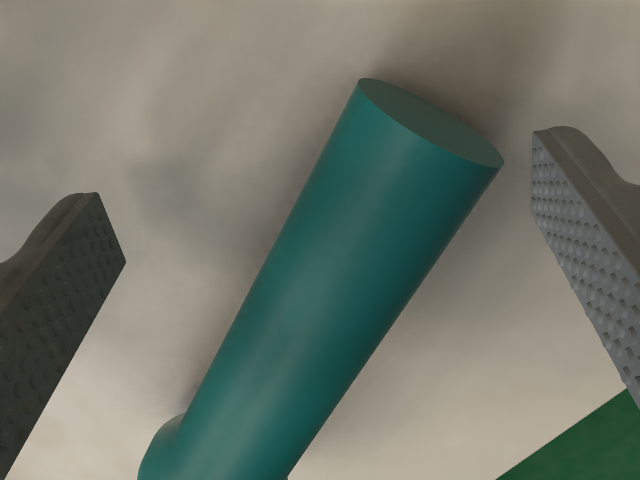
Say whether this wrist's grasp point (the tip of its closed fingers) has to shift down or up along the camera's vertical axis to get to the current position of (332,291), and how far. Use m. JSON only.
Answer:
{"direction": "down", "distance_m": 0.022}

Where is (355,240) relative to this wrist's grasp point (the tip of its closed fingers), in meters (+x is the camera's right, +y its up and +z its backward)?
(0.010, -0.009, 0.010)

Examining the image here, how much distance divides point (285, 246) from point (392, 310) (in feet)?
0.105

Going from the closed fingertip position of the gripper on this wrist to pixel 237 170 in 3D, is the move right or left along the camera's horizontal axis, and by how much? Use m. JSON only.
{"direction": "left", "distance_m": 0.023}

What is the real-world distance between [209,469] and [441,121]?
12.2 cm

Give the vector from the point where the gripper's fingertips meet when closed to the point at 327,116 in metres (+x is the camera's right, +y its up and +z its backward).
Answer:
(0.004, 0.025, -0.017)

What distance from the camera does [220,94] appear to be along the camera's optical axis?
0.526 ft

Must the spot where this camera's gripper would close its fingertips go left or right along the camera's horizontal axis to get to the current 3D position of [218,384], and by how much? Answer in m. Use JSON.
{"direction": "left", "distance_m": 0.028}

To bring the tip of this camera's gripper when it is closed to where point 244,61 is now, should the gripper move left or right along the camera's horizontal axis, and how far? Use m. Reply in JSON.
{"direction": "left", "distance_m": 0.018}

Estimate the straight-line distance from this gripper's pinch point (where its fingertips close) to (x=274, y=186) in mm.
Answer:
32

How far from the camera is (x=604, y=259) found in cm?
9.7

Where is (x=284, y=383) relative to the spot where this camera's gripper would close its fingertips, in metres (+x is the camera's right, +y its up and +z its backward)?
(-0.008, -0.048, -0.012)

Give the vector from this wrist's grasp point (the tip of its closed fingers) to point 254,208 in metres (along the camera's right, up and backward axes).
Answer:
(-0.018, 0.000, -0.033)

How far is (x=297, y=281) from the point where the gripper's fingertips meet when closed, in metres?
0.020

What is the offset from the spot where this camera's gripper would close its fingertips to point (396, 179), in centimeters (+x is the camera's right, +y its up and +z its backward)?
(1.8, 0.4, 1.8)

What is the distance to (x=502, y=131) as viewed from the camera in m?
0.163

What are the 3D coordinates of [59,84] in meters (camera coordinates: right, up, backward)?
(-0.071, 0.042, -0.160)

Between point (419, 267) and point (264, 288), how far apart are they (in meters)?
0.042

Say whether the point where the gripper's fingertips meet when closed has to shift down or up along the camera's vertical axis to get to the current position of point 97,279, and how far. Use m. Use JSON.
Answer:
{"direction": "down", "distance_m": 0.019}

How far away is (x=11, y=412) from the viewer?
4.10 inches
